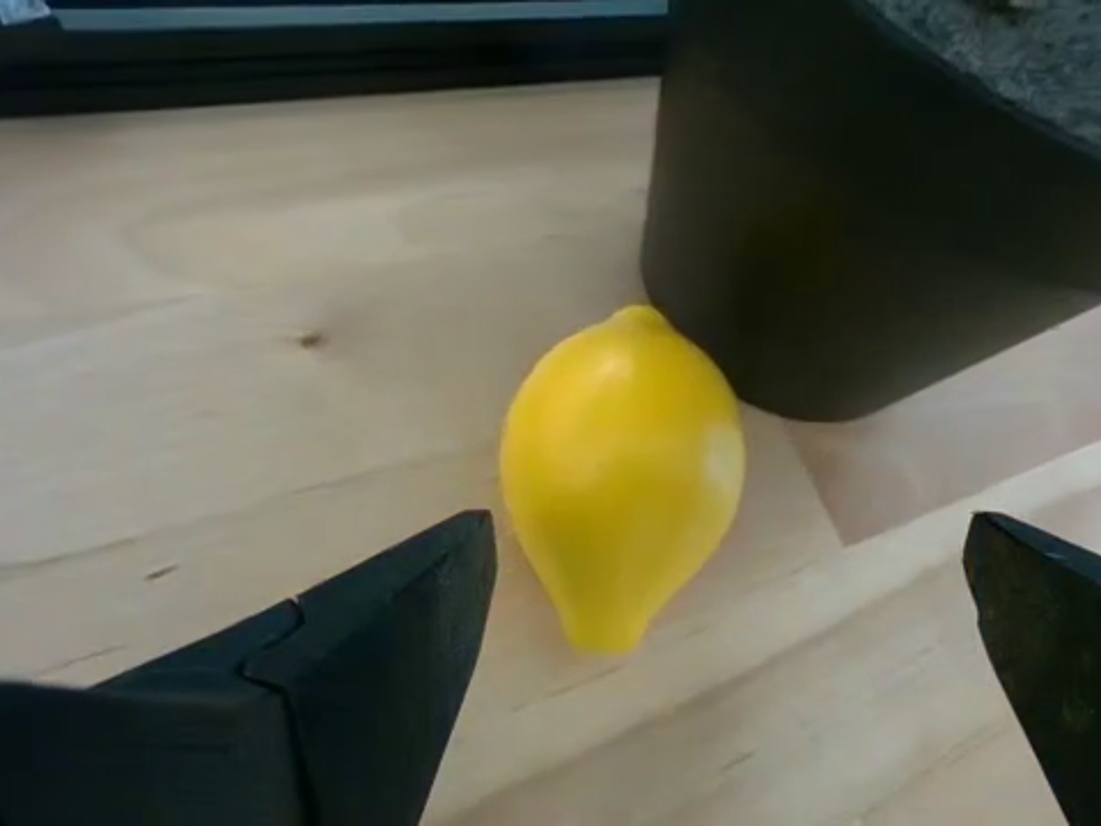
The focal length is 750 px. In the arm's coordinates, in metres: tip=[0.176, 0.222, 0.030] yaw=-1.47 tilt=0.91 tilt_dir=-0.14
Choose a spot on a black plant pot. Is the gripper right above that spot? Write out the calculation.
Black plant pot: at (888, 226)
Spot straight below the gripper: (669, 606)
Gap right in the picture: about 0.016 m
Gap up in the picture: about 0.043 m
Picture right, in the arm's axes = (cos(yaw), sin(yaw)) = (cos(-1.47), sin(-1.47)) = (0.101, -0.995)
Picture up, in the arm's axes = (-sin(yaw), cos(yaw)) = (0.995, 0.101)
Move = gap right * picture right + gap up * picture up = 0.016 * (0.101, -0.995) + 0.043 * (0.995, 0.101) = (0.044, -0.012) m
Goal = tip + move = (0.176, 0.222) + (0.044, -0.012) = (0.220, 0.210) m
Distance to move = sqrt(0.044^2 + (-0.012)^2) = 0.046 m
Lined up (within 0.02 m)? 0.046 >= 0.02, so no
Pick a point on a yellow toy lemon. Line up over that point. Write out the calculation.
Yellow toy lemon: at (622, 432)
Spot straight below the gripper: (669, 606)
Gap right in the picture: about -0.014 m
Gap up in the picture: about 0.024 m
Picture right, in the arm's axes = (cos(yaw), sin(yaw)) = (cos(-1.47), sin(-1.47)) = (0.101, -0.995)
Picture up, in the arm's axes = (-sin(yaw), cos(yaw)) = (0.995, 0.101)
Move = gap right * picture right + gap up * picture up = -0.014 * (0.101, -0.995) + 0.024 * (0.995, 0.101) = (0.022, 0.016) m
Goal = tip + move = (0.176, 0.222) + (0.022, 0.016) = (0.198, 0.238) m
Distance to move = sqrt(0.022^2 + 0.016^2) = 0.027 m
Already lined up (within 0.02 m)? 0.027 >= 0.02, so no
